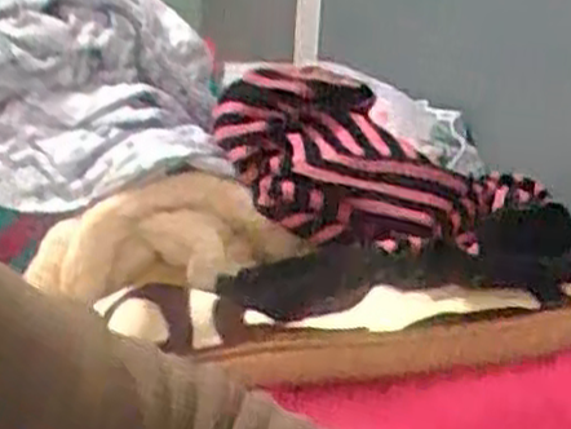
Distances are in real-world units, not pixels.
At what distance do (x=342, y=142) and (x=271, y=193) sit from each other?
0.056 metres

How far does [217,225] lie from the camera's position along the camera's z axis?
0.606 meters

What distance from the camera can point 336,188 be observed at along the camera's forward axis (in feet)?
1.935

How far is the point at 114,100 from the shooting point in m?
0.657

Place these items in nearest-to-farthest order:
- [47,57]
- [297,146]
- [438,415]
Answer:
[438,415] < [297,146] < [47,57]

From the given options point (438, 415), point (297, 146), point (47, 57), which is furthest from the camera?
point (47, 57)

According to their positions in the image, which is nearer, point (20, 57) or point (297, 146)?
point (297, 146)

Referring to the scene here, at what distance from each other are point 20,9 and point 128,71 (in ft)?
0.273

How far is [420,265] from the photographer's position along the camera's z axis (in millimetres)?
541

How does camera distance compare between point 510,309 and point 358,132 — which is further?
point 358,132

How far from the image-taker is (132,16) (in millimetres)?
700

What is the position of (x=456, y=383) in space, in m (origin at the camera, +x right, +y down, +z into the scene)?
(0.082, 0.081, 0.466)

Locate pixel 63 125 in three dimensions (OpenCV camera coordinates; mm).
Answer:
(-144, -57, 651)

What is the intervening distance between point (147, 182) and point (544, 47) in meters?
0.276

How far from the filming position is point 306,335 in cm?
48.6

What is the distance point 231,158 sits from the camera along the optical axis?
24.47 inches

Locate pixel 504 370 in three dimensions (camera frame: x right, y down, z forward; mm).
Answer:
(105, 74, 464)

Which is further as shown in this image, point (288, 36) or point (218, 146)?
point (288, 36)

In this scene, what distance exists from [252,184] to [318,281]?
0.082m

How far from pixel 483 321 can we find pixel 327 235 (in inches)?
5.56

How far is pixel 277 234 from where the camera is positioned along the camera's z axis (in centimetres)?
60.1

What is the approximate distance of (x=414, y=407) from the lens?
47.1cm

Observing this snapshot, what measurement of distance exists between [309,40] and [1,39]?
671 mm
